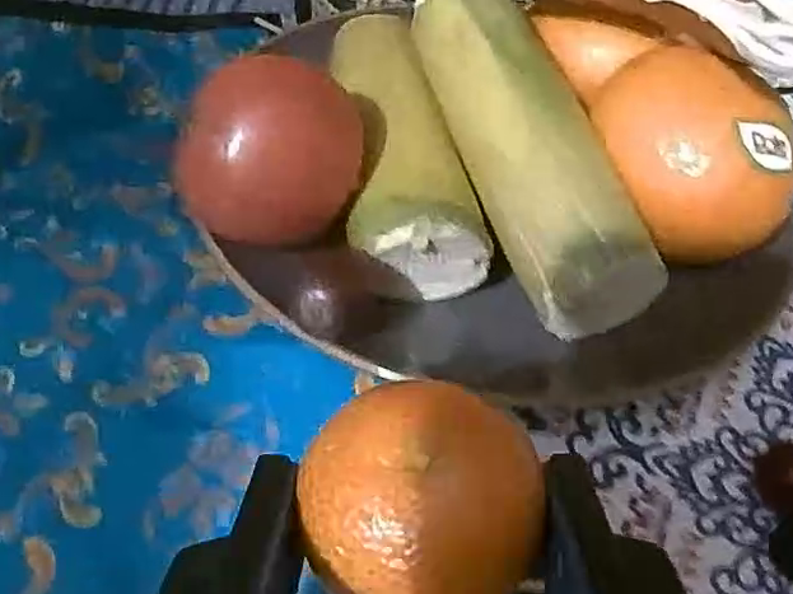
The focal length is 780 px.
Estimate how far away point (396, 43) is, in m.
0.24
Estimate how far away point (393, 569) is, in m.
0.10
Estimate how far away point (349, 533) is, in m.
0.10
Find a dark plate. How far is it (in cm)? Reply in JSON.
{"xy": [483, 338], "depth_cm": 20.3}
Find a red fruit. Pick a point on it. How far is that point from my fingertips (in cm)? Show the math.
Where the fingertips would meet: pixel (421, 483), depth ~ 13.1 cm
Red fruit: pixel (270, 149), depth ~ 18.0 cm
Ahead = object depth - fingertip depth = 18.0 - 13.1 = 4.9 cm
Right of the fingertips ~ -3.6 cm
Down from the fingertips ~ -6.5 cm
Straight-line distance = sqrt(ahead**2 + right**2 + down**2) = sqrt(4.9**2 + (-3.6)**2 + (-6.5)**2) = 8.9 cm
